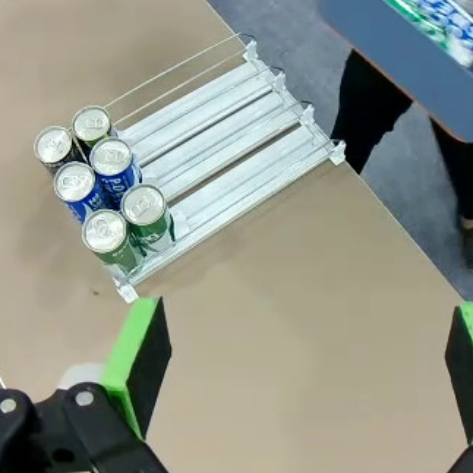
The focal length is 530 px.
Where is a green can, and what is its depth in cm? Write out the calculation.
Pixel: (145, 211)
Edge pixels: (129, 226), (167, 210)
Apparent size = √((167 - 129)² + (226 - 210)²) = 41 px
Physical size ≈ 4.7 cm
Distance from the camera = focal length · physical size / apparent size = 530 · 4.7 / 41 = 60.8 cm
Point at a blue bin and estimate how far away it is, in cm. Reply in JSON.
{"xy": [470, 101], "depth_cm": 61.2}
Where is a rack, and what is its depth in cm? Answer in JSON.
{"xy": [223, 138], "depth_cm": 78.2}
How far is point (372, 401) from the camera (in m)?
0.642
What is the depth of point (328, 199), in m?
0.761
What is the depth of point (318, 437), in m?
0.616
